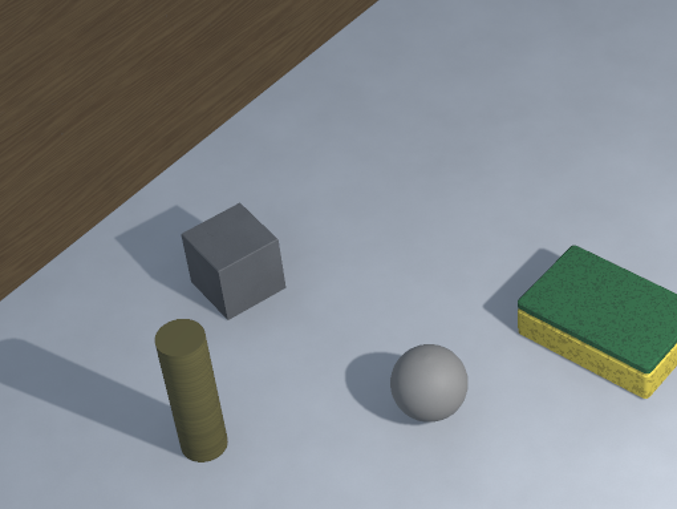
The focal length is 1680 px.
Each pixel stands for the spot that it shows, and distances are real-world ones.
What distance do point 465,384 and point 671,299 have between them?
0.426ft

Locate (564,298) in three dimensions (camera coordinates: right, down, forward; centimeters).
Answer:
(12.8, 2.5, 94.6)

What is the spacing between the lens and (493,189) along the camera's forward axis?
1.057 meters

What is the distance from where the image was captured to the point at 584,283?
953mm

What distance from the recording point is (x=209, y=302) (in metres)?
1.008

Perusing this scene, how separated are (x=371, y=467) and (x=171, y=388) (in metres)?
0.117

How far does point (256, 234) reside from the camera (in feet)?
3.234

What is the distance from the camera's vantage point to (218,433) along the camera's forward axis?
0.913 metres

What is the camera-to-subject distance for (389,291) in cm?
100.1

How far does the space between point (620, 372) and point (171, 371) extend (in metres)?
0.248

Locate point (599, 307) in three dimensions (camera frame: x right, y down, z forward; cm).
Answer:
(14.7, 3.0, 93.9)

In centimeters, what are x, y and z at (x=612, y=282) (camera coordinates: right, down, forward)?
(15.6, 1.6, 95.2)

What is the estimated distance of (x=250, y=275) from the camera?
985 millimetres

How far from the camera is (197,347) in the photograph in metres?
0.863

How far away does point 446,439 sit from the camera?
91.8 centimetres

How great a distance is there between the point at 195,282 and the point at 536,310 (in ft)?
0.691
